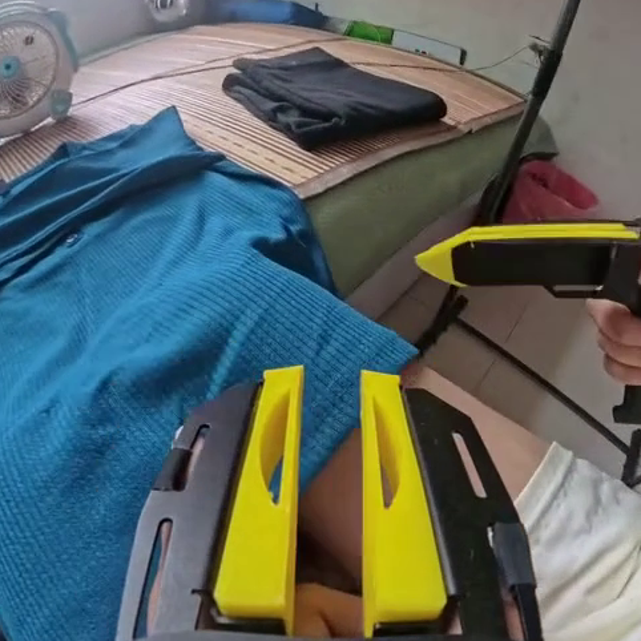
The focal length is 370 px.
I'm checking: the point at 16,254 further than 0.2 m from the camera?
Yep
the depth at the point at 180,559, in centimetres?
The point at 180,559 sits about 6 cm away.
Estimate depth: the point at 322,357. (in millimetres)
Depth: 236 mm.
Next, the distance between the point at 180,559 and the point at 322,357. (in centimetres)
That's roughly 18 cm.
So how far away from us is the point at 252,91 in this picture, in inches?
It's roughly 26 in from the lens.
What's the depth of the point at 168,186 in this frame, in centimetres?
47 cm.
